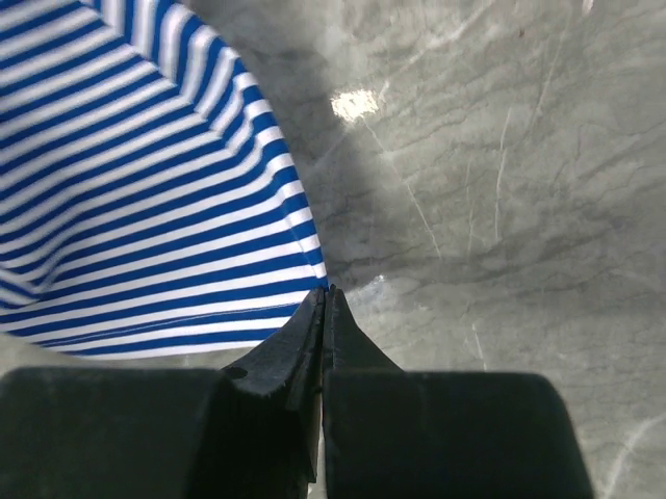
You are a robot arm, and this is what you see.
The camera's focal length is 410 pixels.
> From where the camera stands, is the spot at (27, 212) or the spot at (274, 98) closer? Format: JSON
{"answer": "spot at (274, 98)"}
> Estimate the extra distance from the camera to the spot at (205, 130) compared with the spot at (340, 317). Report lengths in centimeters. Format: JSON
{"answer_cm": 7.0}
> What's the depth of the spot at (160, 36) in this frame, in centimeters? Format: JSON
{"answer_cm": 16.6}
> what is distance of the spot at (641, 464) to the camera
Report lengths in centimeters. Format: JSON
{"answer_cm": 16.7}
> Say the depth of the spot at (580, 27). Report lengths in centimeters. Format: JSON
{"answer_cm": 13.3}
